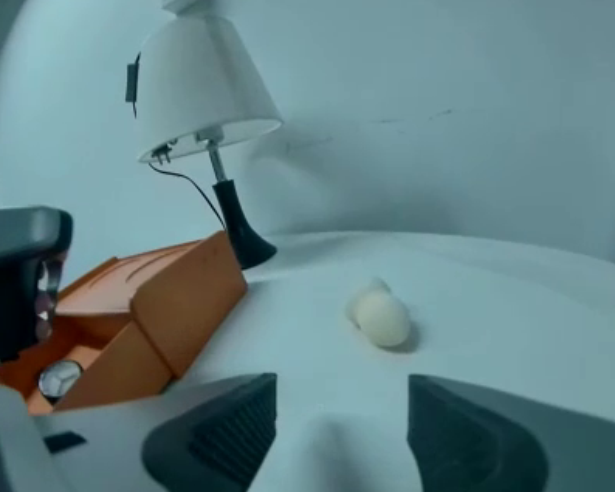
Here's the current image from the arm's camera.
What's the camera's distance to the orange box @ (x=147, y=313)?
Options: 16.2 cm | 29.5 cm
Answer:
16.2 cm
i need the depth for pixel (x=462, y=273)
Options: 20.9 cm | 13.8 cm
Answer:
20.9 cm
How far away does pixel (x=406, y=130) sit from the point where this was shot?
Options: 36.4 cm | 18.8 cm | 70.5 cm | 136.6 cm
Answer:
36.4 cm
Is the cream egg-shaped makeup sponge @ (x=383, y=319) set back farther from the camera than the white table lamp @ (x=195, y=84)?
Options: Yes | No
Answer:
No
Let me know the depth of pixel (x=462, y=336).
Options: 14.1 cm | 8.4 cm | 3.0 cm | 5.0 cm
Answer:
14.1 cm
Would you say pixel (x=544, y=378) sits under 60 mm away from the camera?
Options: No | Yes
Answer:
No
